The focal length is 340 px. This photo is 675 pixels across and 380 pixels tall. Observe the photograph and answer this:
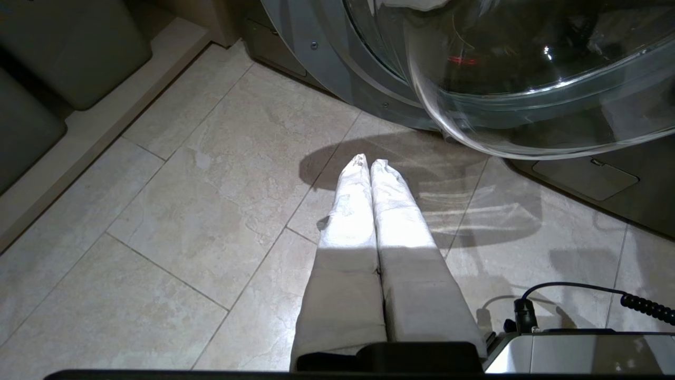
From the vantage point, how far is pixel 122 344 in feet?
2.332

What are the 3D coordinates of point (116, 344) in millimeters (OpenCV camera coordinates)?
(-460, 316, 712)

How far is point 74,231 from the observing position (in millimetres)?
811

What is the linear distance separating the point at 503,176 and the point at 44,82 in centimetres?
109.5

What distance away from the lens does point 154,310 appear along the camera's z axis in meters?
0.738

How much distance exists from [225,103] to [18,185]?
1.695ft

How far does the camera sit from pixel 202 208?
830 millimetres

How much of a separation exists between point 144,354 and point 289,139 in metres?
0.584

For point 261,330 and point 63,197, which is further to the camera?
point 63,197

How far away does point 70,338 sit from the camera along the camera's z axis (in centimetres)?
71.8

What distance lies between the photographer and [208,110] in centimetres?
94.4

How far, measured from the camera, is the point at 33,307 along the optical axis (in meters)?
0.743

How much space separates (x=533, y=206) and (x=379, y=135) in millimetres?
414

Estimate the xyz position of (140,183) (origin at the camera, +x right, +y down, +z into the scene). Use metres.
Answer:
(-0.493, -0.025, 0.859)

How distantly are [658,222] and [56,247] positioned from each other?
1.366 metres

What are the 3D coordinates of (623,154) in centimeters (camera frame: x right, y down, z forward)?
(54.5, -7.3, 64.7)

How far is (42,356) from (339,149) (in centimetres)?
78.5

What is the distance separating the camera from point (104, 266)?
30.62 inches

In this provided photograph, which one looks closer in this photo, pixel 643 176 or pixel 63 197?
pixel 643 176

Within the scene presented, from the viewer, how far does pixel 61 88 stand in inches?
31.25

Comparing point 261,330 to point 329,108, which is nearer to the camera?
point 261,330
